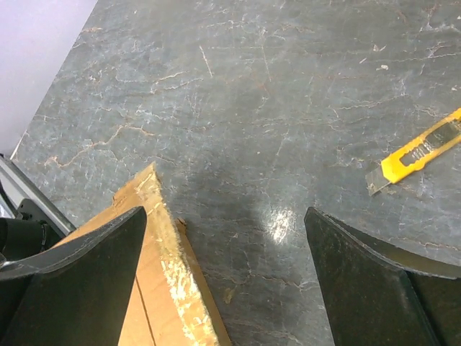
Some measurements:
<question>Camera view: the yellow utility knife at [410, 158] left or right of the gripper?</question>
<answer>right</answer>
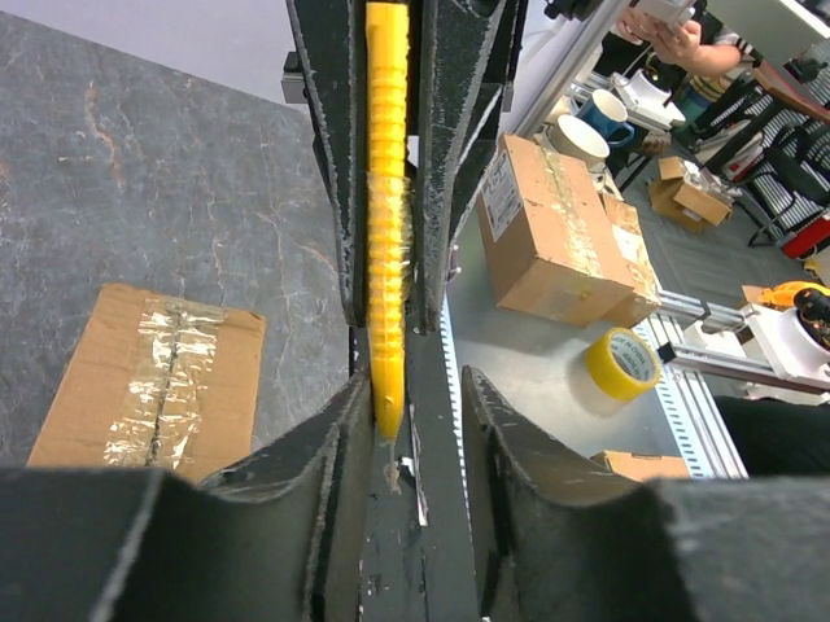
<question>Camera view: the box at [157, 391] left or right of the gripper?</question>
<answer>left</answer>
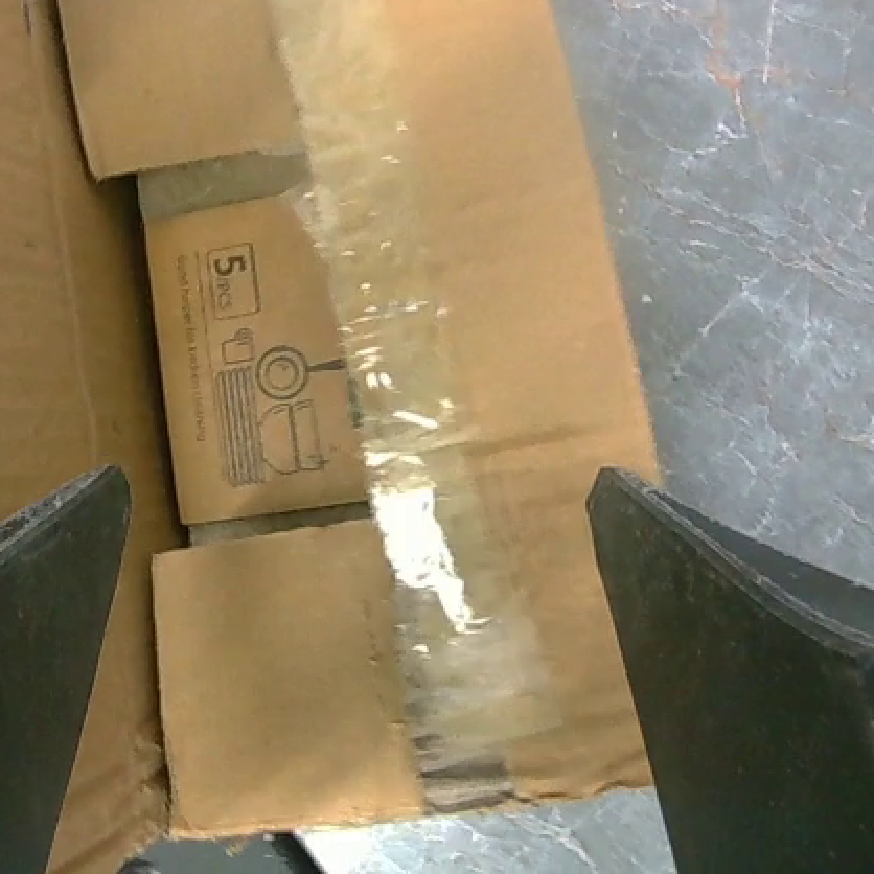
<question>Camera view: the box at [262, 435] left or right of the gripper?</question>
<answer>left</answer>
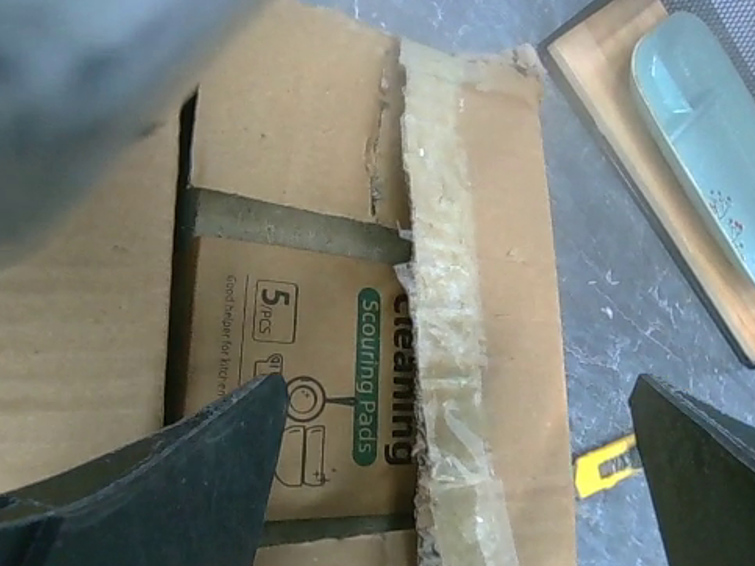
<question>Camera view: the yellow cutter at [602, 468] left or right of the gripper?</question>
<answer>right</answer>
